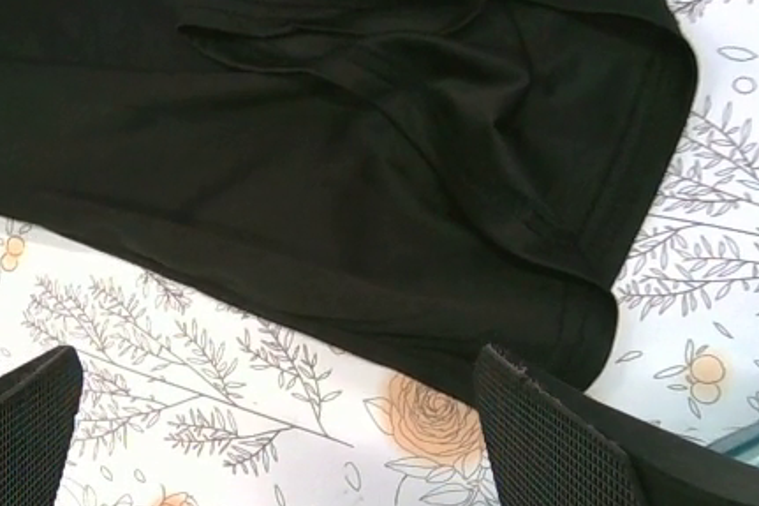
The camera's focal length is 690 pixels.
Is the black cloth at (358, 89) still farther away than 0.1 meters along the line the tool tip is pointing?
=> yes
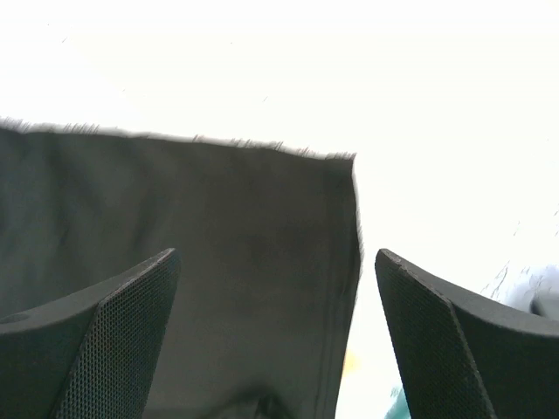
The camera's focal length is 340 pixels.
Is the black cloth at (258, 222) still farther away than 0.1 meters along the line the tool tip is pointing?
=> no
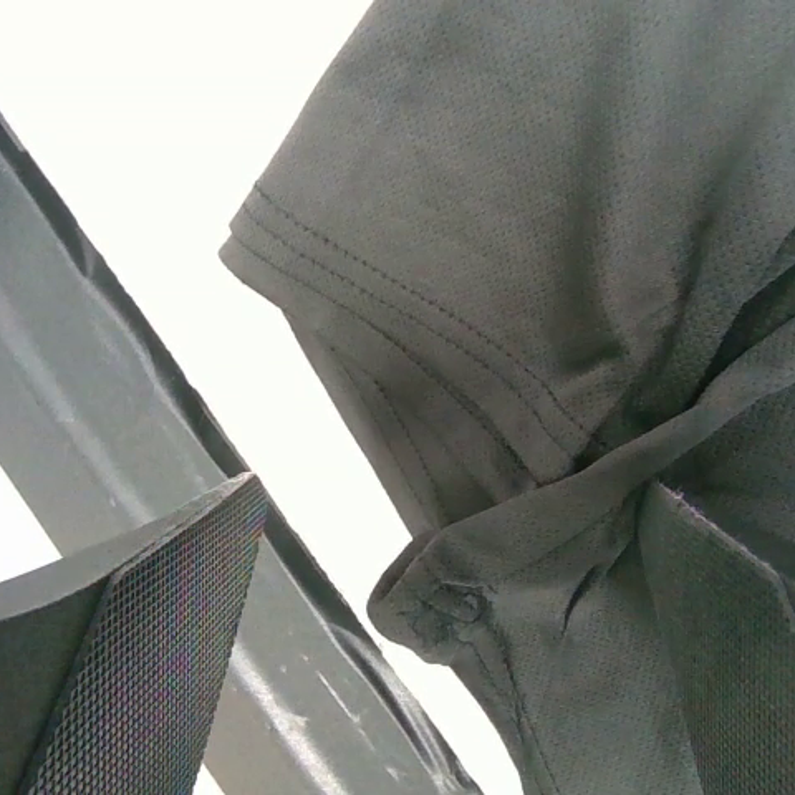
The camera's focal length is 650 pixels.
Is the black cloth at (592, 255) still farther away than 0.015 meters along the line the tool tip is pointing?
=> yes
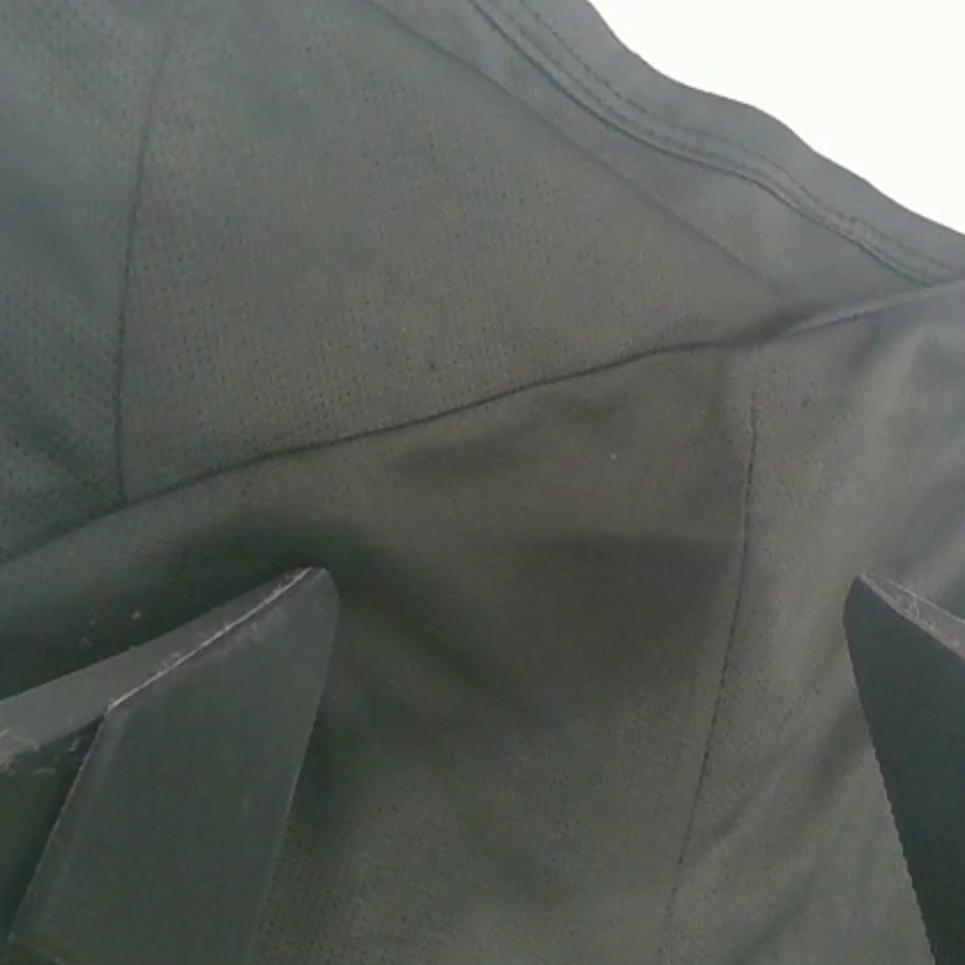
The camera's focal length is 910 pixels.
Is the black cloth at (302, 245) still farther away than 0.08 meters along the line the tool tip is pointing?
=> no
